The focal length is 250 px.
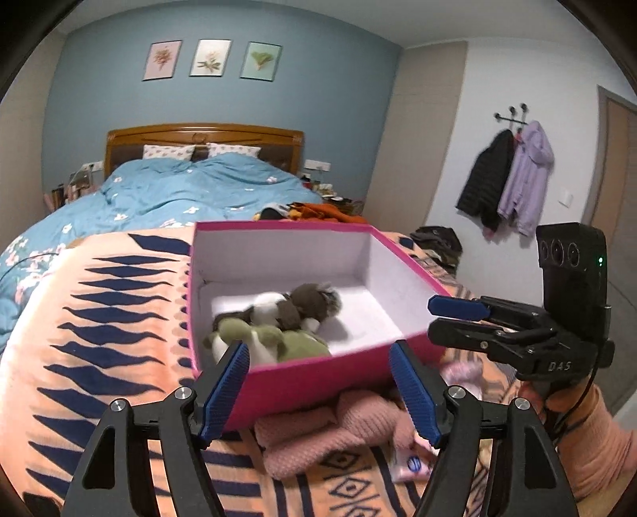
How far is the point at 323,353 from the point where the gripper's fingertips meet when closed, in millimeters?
110

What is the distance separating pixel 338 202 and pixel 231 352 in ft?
6.76

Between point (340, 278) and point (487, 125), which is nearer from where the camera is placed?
point (340, 278)

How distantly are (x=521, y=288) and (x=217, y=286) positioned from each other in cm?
158.6

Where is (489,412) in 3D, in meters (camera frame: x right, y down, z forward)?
(0.060, 0.047, 0.062)

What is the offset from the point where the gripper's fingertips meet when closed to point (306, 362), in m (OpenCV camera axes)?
(-0.009, 0.019, 0.025)

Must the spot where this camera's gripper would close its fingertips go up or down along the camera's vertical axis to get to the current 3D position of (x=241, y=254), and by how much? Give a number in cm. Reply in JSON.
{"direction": "up", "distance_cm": 7.3}

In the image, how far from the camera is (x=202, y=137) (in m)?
1.56

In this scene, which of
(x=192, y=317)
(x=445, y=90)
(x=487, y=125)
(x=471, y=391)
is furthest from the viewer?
(x=445, y=90)

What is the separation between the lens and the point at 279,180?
1.61m

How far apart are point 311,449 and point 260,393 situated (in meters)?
0.06

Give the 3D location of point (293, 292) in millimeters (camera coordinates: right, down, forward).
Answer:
(-33, 14, 301)

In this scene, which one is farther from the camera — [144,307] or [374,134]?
[374,134]

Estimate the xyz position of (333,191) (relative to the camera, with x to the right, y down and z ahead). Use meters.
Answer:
(0.126, -0.898, 2.343)

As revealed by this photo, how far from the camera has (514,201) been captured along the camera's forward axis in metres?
1.00

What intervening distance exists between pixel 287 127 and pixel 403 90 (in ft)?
3.96

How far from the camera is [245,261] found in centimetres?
35.7

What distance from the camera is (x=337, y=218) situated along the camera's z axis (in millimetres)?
826

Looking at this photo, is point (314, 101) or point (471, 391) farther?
point (314, 101)

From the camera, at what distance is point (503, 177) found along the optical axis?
1.05 m

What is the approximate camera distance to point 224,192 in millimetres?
1240

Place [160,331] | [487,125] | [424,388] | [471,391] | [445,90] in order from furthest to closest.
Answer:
[445,90] > [487,125] > [160,331] > [471,391] > [424,388]

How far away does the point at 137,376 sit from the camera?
0.19m

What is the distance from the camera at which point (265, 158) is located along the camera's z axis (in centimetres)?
184.2

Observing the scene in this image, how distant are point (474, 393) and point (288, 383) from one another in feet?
0.65

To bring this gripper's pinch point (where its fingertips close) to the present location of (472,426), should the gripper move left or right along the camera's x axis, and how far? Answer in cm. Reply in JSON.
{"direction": "right", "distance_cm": 4.8}

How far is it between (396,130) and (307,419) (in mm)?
2454
